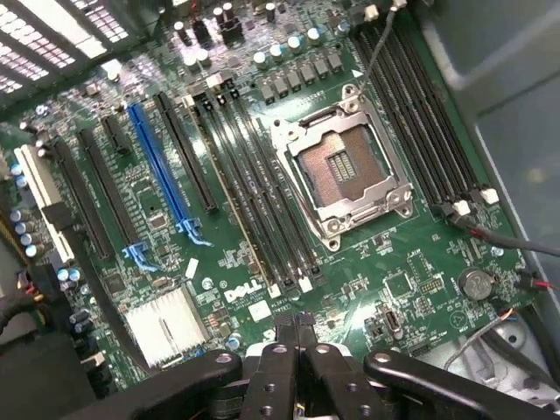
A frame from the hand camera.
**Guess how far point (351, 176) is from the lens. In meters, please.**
0.240 m

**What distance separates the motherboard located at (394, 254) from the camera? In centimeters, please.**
24.1 cm

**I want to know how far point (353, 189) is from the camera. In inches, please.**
9.4 in

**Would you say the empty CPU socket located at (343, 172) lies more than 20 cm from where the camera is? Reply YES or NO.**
YES

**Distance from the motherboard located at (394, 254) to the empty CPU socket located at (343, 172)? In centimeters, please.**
6.7 cm

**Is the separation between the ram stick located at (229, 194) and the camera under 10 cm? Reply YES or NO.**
NO

